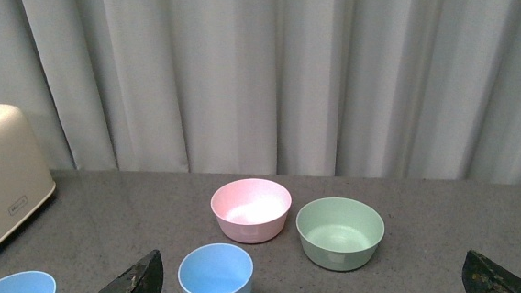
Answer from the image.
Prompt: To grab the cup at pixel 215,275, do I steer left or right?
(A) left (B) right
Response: A

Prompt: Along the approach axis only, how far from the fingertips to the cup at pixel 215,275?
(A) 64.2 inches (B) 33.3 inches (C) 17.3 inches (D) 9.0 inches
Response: D

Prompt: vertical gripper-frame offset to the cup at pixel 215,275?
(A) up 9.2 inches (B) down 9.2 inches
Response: B

